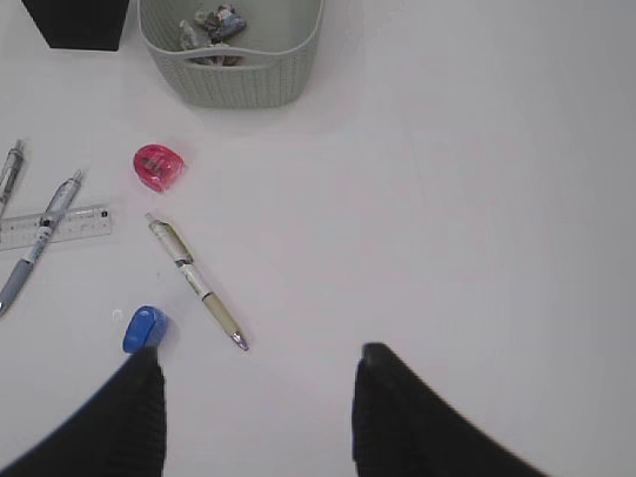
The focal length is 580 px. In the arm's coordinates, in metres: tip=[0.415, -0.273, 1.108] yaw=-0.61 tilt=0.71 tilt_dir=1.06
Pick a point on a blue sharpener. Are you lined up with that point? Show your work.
Blue sharpener: pixel (144, 329)
Spot straight below the gripper: (285, 394)
Error right in the image ≈ -0.104 m
Error up in the image ≈ 0.048 m
Image right, in the arm's axes = (cos(yaw), sin(yaw)) = (cos(-0.61), sin(-0.61)) = (0.820, -0.573)
Image up, in the arm's axes = (-sin(yaw), cos(yaw)) = (0.573, 0.820)
Move = error right * image right + error up * image up = -0.104 * (0.820, -0.573) + 0.048 * (0.573, 0.820) = (-0.058, 0.099) m
Target = tip + move = (0.415, -0.273) + (-0.058, 0.099) = (0.357, -0.174) m
Distance to move = sqrt((-0.058)^2 + 0.099^2) = 0.115 m
Lined up (within 0.02 m)? 0.115 >= 0.02, so no
